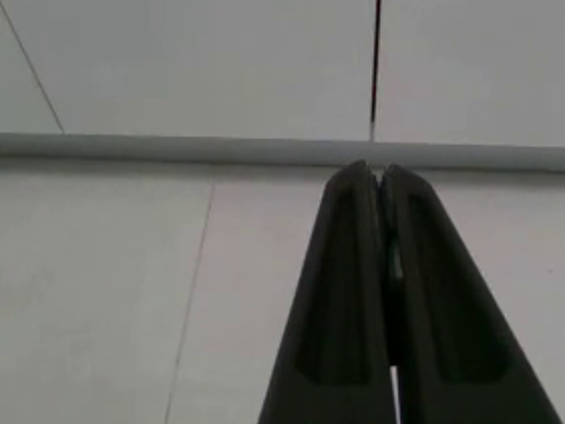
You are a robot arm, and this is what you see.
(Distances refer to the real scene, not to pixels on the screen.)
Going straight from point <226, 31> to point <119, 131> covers 8.1in.
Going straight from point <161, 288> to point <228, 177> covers 7.0in.
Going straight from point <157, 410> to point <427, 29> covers 18.6in.
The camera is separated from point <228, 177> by 34.6in.
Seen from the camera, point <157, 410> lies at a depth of 27.3in.
